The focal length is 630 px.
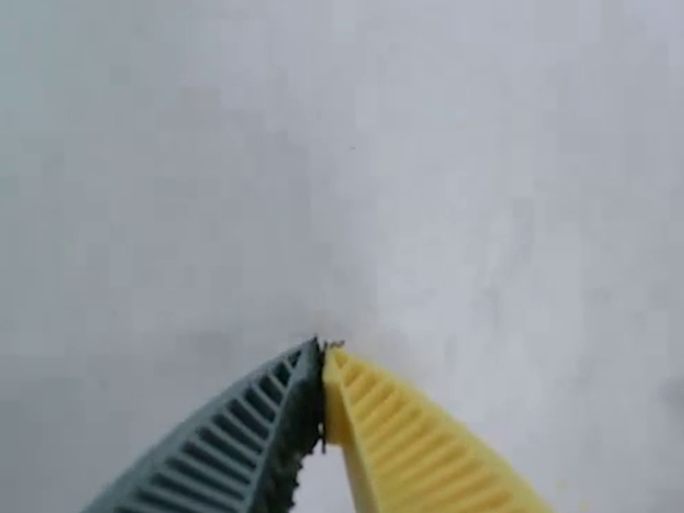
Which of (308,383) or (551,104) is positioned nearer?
(308,383)

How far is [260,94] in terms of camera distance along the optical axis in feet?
0.478

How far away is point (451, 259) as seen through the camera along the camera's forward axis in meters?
0.143

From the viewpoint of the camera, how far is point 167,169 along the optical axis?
14.5cm

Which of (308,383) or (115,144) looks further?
(115,144)

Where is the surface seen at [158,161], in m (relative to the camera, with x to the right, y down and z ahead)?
(-0.042, -0.022, 0.145)

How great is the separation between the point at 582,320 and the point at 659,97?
0.055m

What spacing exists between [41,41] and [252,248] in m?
0.069

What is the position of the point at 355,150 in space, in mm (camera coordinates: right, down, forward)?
(3, -24, 145)

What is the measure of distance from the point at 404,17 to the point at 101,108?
0.240 ft

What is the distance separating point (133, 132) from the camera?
0.145 meters

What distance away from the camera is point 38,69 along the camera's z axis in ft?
0.482

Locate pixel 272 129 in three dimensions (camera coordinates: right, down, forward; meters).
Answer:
(-0.016, -0.029, 0.145)

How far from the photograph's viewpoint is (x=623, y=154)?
144 mm

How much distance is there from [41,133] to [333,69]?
6.8cm

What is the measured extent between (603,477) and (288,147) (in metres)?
0.102

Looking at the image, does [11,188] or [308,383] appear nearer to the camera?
[308,383]

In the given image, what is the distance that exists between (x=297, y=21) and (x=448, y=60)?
0.036 m

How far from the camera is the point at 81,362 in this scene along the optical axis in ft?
0.468

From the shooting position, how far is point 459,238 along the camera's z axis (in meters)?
0.143

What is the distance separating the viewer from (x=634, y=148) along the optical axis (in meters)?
0.144
